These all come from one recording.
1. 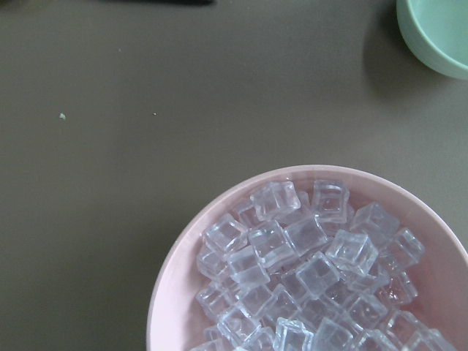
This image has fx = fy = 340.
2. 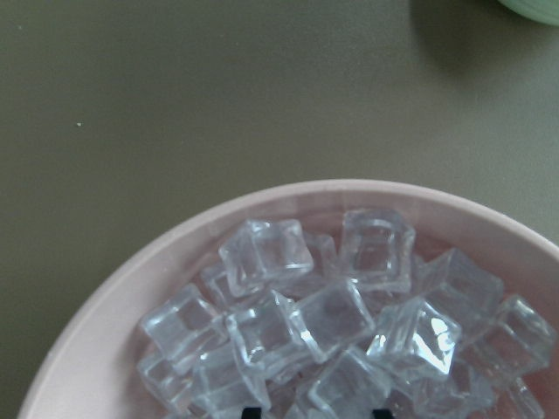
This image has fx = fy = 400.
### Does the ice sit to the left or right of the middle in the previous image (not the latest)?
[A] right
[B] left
A

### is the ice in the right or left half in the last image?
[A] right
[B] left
B

